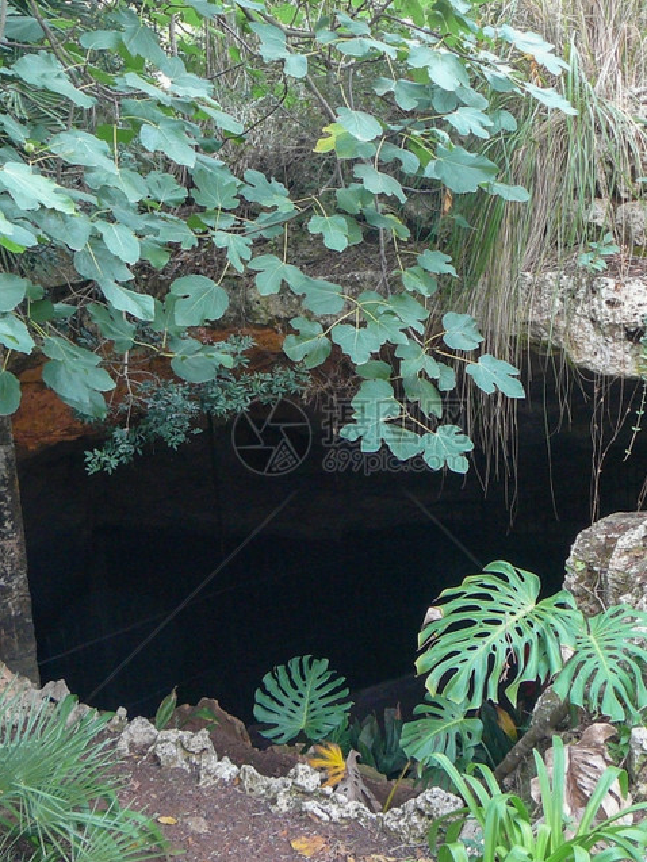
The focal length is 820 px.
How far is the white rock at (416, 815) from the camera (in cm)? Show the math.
Edge pixels: (393, 834), (458, 797)
True size ≈ 24.5 cm
Apparent size = sqrt((458 - 393)^2 + (834 - 797)^2) = 75 px
Depth = focal length * true size / apparent size = 820 * 24.5 / 75 = 267.9 cm
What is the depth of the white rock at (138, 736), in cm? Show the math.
Edge pixels: (119, 734), (159, 734)
True size ≈ 15.7 cm
Apparent size = 159 - 119 = 40 px
Depth = focal length * true size / apparent size = 820 * 15.7 / 40 = 321.9 cm
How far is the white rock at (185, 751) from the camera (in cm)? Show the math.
Edge pixels: (152, 746), (218, 758)
True size ≈ 25.8 cm
Apparent size = sqrt((218 - 152)^2 + (758 - 746)^2) = 67 px
Depth = focal length * true size / apparent size = 820 * 25.8 / 67 = 315.8 cm
